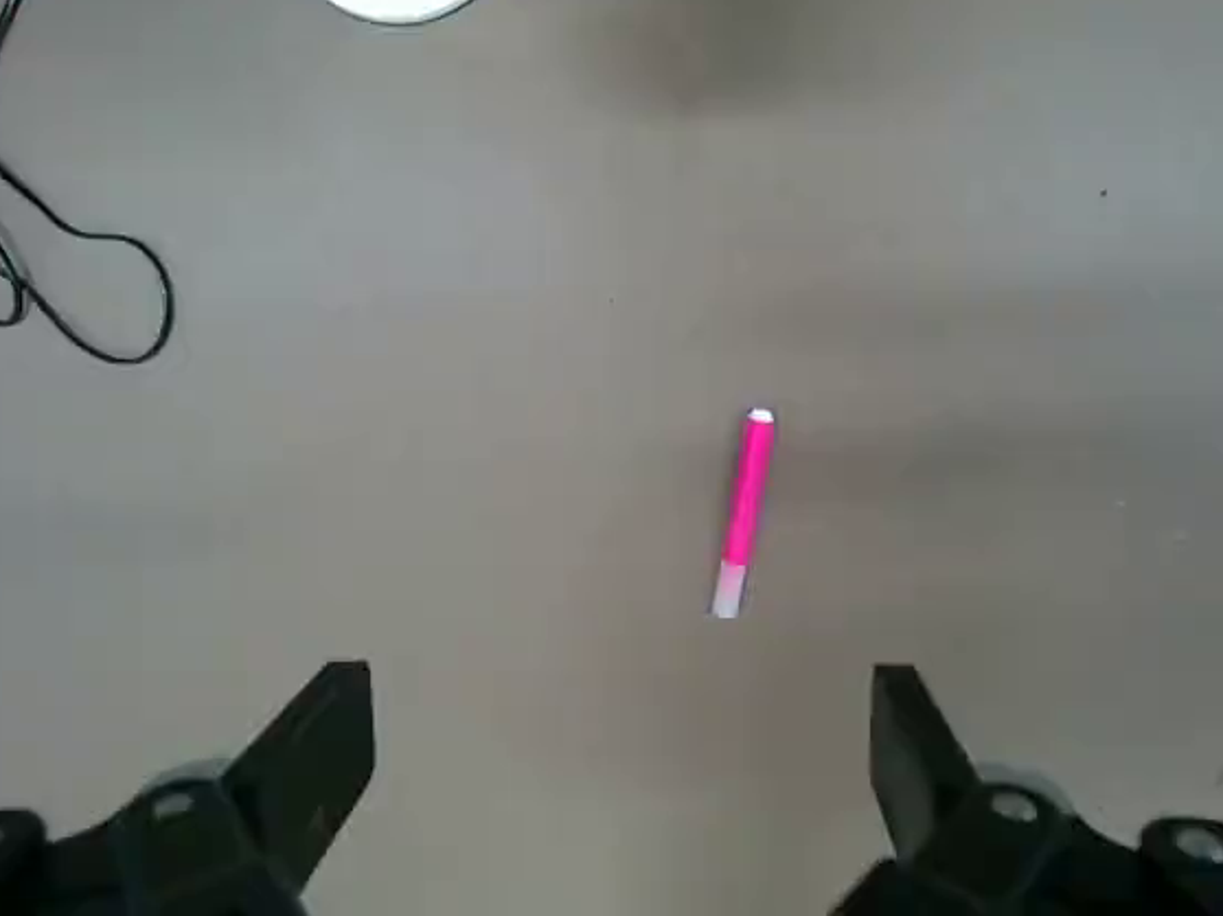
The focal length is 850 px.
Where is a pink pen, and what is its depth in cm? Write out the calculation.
Location: (741, 513)
Edges: (724, 619), (762, 408)
Span in pixels = sqrt((762 - 724)^2 + (619 - 408)^2) = 214 px
True span ≈ 13.6 cm
Depth = focal length * true span / span in pixels = 850 * 13.6 / 214 = 54.0 cm
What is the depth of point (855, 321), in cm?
51.3
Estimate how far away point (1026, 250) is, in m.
0.51
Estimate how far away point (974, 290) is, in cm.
51.1
